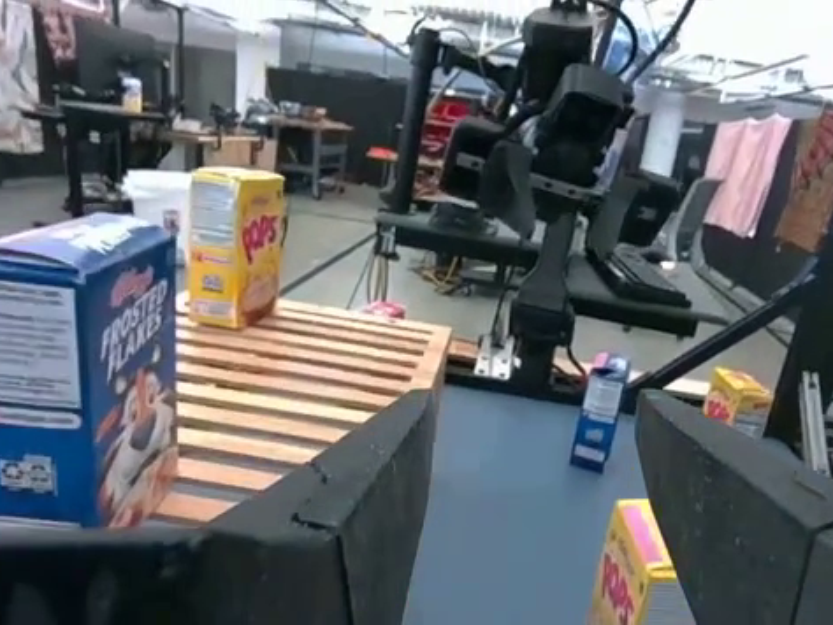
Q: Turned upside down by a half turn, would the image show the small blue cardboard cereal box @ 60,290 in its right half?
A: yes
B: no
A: A
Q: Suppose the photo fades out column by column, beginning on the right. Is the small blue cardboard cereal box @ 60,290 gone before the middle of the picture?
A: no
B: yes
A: A
